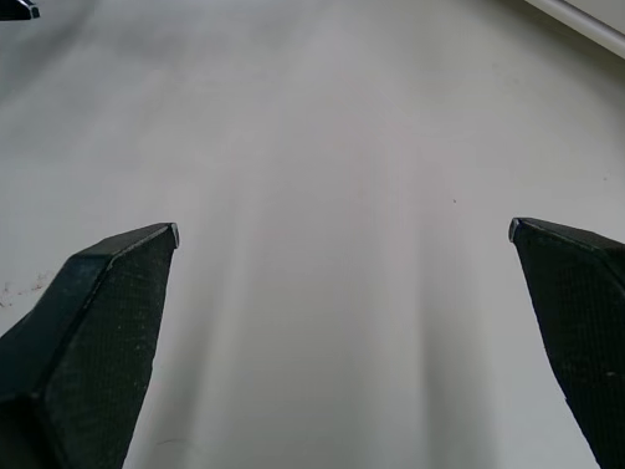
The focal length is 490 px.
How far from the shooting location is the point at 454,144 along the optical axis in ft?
0.679

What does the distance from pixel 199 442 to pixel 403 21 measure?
0.230 m

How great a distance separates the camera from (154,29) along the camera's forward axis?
1.022ft

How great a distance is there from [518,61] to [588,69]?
0.031m

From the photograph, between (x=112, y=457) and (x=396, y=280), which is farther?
(x=396, y=280)

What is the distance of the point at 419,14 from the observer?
26.7 centimetres

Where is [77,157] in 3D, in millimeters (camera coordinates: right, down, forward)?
(-118, -39, 248)

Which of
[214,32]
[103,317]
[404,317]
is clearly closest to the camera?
[103,317]

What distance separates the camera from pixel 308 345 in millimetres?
168

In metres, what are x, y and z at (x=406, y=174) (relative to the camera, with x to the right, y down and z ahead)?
(0.039, -0.025, 0.203)

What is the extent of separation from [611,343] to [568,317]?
0.45 inches

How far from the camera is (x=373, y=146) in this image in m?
0.216

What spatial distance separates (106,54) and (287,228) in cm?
19.3

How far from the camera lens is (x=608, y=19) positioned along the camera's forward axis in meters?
0.188

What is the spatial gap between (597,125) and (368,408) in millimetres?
148

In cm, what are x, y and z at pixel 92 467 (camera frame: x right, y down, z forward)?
(-2.9, 3.1, 6.7)

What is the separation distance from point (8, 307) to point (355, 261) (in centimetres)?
13.9

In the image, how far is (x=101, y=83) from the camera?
28.4 cm

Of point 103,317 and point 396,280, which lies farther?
point 396,280

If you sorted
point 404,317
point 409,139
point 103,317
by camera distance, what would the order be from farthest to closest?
point 409,139 > point 404,317 > point 103,317

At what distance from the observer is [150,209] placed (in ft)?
0.715

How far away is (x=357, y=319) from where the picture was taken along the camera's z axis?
6.68 inches
